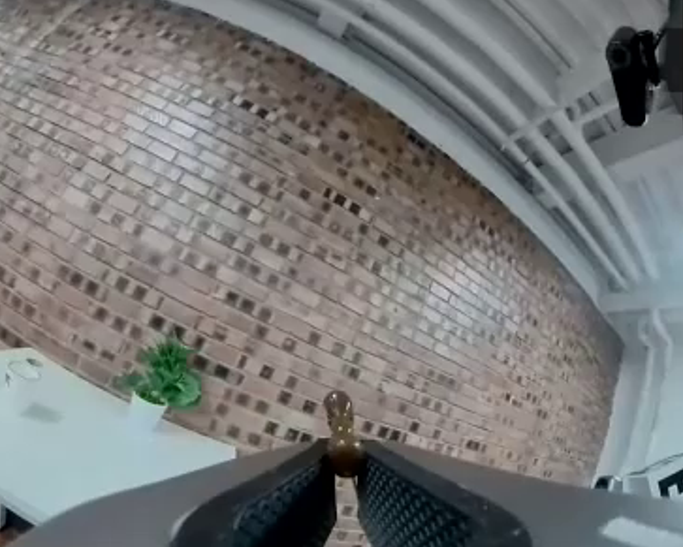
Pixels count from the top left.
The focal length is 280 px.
Depth of the spot at x=520, y=252 from the viewer?
1.53 m
For this image, is the camera closer to the spot at x=576, y=281 or not, when compared with the spot at x=266, y=145? Answer yes or no.
no
Quick one: the spot at x=578, y=243 or the spot at x=416, y=121, which is farther out from the camera?
the spot at x=578, y=243
Find the depth of the spot at x=266, y=140.
1.08 m
